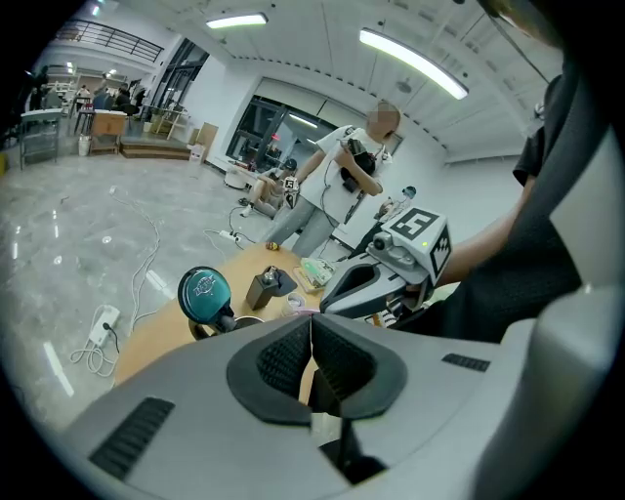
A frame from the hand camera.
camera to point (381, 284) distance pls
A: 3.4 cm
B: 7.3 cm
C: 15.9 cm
C
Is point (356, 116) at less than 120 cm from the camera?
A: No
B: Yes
A
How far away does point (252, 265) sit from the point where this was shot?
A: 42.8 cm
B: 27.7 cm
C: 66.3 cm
C
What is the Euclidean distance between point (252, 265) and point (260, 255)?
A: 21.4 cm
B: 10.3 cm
B
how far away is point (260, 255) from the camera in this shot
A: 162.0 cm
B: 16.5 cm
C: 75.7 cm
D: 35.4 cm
C
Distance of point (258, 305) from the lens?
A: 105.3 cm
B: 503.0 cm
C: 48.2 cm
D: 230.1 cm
C
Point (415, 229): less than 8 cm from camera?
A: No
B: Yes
A
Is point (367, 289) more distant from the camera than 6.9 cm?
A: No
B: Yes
B
